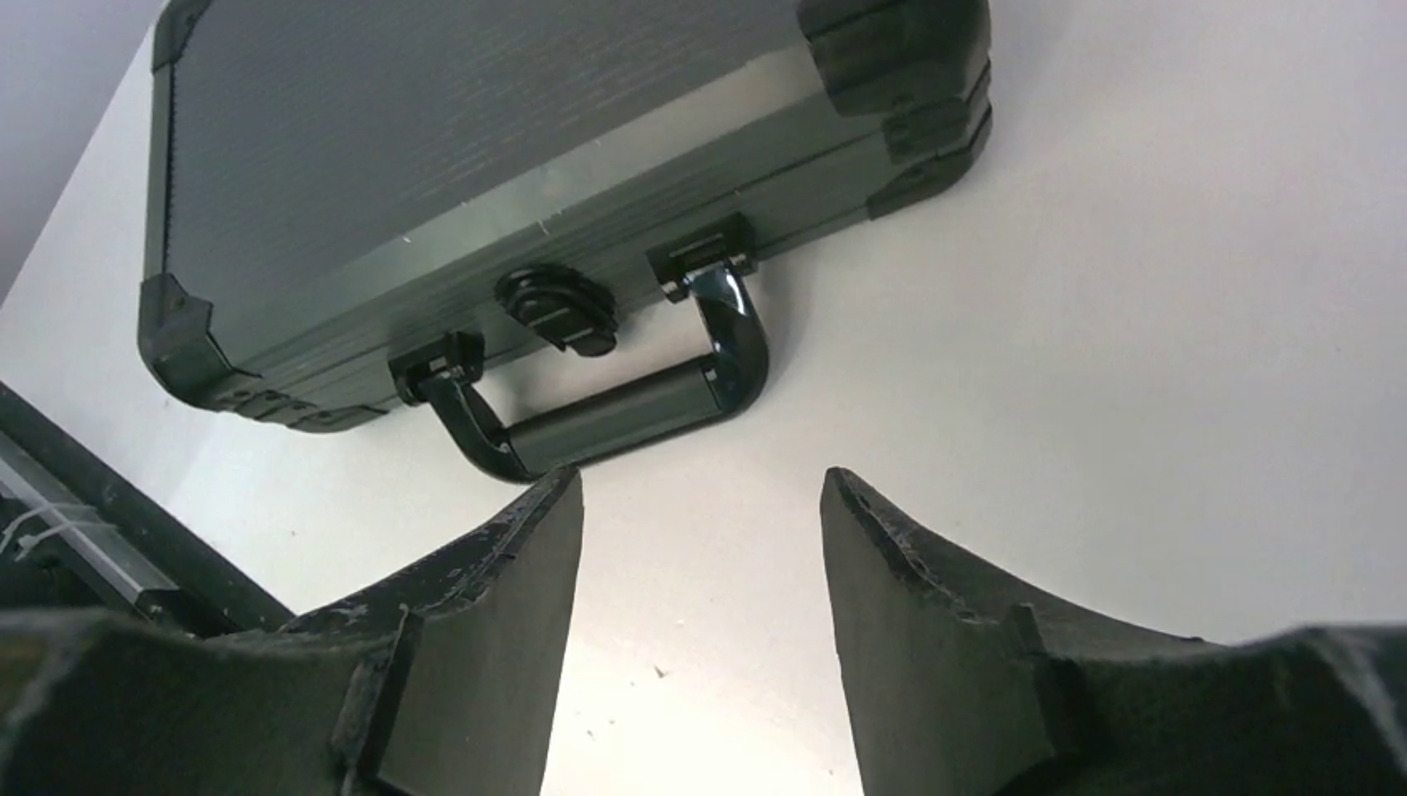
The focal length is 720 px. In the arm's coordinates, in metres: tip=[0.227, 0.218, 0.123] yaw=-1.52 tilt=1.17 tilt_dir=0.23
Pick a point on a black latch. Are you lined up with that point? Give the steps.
Black latch: at (555, 299)
Spot straight below the gripper: (833, 519)
Offset right in the image ≈ -0.079 m
Offset up in the image ≈ 0.073 m
Image right, in the arm's axes = (cos(yaw), sin(yaw)) = (cos(-1.52), sin(-1.52)) = (0.051, -0.999)
Image up, in the arm's axes = (-sin(yaw), cos(yaw)) = (0.999, 0.051)
Move = offset right × image right + offset up × image up = -0.079 × (0.051, -0.999) + 0.073 × (0.999, 0.051) = (0.069, 0.083) m
Target = tip + move = (0.227, 0.218) + (0.069, 0.083) = (0.296, 0.301) m
Length of the move = √(0.069² + 0.083²) = 0.108 m
Lined up (within 0.02 m)? 0.108 ≥ 0.02, so no
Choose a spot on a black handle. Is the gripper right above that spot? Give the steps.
Black handle: at (701, 390)
Spot straight below the gripper: (833, 519)
Offset right in the image ≈ -0.044 m
Offset up in the image ≈ 0.048 m
Image right, in the arm's axes = (cos(yaw), sin(yaw)) = (cos(-1.52), sin(-1.52)) = (0.051, -0.999)
Image up, in the arm's axes = (-sin(yaw), cos(yaw)) = (0.999, 0.051)
Move = offset right × image right + offset up × image up = -0.044 × (0.051, -0.999) + 0.048 × (0.999, 0.051) = (0.046, 0.046) m
Target = tip + move = (0.227, 0.218) + (0.046, 0.046) = (0.273, 0.264) m
Length of the move = √(0.046² + 0.046²) = 0.065 m
Lined up (within 0.02 m)? 0.065 ≥ 0.02, so no
